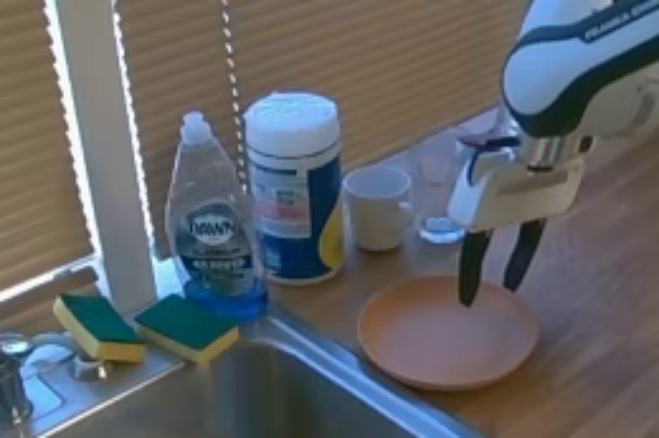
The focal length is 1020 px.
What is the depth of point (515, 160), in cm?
104.9
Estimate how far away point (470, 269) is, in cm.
109.2
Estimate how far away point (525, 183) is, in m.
1.081
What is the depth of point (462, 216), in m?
1.033
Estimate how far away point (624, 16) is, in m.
0.850
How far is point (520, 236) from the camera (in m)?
1.157
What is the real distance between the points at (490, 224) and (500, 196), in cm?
3.1
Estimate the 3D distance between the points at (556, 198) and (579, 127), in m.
0.222
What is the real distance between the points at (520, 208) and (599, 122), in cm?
18.0
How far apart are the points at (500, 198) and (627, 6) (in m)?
0.267
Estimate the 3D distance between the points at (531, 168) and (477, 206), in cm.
8.3
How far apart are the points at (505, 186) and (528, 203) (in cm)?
5.6
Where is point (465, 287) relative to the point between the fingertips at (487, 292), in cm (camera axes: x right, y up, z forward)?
-2.9, 0.9, -4.2
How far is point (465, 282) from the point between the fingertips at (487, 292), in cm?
5.5
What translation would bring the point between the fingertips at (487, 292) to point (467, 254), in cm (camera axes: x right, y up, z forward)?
-2.8, 4.5, -5.8
